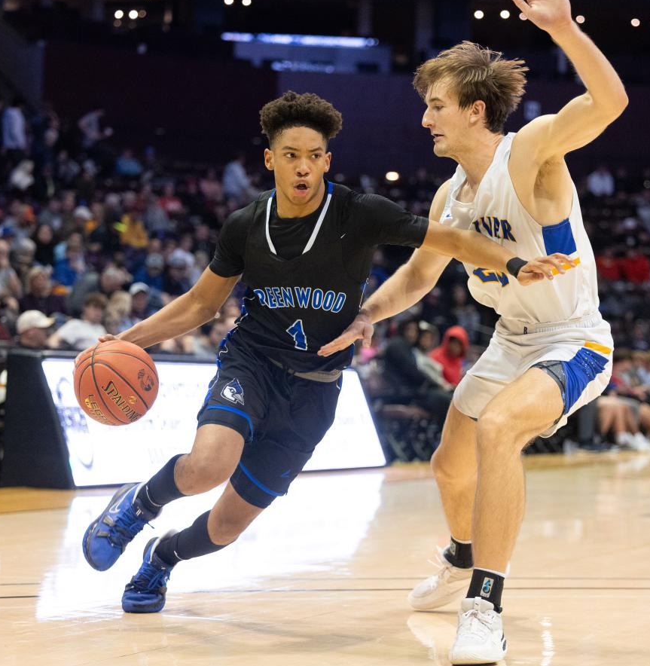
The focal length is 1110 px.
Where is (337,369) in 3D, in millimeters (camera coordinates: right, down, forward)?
(45, 136, 4139)

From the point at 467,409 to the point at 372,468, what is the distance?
637 centimetres

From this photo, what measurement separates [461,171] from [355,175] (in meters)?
20.6

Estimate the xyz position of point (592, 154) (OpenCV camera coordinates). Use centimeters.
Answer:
(615, -410, 2561)

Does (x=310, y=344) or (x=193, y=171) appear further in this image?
(x=193, y=171)

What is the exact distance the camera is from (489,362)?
4.11 m

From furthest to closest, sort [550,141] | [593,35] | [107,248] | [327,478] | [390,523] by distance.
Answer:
1. [593,35]
2. [107,248]
3. [327,478]
4. [390,523]
5. [550,141]

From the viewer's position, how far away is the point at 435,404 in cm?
1095

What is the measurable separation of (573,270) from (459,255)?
15.9 inches

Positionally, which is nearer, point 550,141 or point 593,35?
point 550,141

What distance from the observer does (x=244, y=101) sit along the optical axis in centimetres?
2402

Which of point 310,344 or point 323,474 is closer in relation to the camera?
point 310,344

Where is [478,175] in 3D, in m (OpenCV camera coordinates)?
(0.57, -0.58, 4.12)

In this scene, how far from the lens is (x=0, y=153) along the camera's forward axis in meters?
16.3

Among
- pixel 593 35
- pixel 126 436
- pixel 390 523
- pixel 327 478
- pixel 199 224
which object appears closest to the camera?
pixel 390 523

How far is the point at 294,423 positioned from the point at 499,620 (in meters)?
1.05

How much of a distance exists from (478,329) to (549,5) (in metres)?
11.3

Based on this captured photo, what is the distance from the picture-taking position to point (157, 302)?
1252cm

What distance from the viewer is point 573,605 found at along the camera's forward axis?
14.6ft

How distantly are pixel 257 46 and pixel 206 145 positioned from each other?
401cm

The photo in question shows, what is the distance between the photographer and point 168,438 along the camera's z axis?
8425 mm

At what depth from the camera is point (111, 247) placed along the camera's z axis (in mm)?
14578

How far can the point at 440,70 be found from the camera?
4.06 metres
